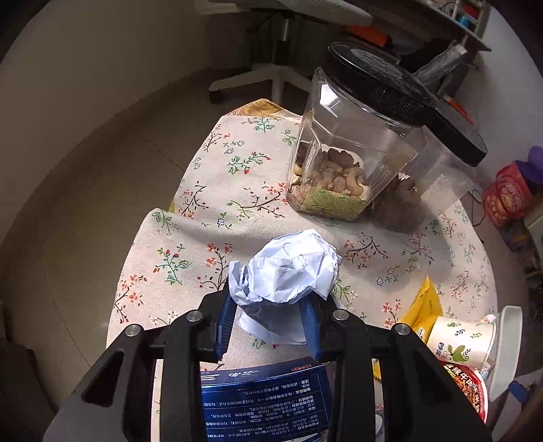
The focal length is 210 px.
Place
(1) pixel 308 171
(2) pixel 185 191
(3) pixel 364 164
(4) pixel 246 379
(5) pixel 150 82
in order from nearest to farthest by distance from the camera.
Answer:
(4) pixel 246 379 → (3) pixel 364 164 → (1) pixel 308 171 → (2) pixel 185 191 → (5) pixel 150 82

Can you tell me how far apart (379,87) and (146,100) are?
898mm

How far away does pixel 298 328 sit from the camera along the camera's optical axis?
0.119m

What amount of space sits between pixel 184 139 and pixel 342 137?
656mm

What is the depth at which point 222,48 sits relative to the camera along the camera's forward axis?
66.3cm

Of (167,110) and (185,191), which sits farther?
(167,110)

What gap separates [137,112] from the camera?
64.3 cm

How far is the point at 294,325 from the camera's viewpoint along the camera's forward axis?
0.119m

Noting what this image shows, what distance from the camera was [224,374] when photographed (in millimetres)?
120

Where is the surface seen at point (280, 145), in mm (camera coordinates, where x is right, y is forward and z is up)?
(18, 262, 106)

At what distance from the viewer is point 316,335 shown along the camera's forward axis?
0.232 feet

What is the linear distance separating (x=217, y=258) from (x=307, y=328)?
0.444 feet

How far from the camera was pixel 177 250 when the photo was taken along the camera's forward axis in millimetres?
195

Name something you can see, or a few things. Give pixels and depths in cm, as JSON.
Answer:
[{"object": "crumpled white paper ball", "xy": [288, 269], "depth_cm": 8.5}]

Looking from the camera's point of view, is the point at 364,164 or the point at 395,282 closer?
the point at 364,164

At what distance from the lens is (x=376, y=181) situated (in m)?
0.169

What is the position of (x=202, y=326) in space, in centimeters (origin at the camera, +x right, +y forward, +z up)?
(-2.6, 7.4, -4.0)

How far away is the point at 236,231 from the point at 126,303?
137mm
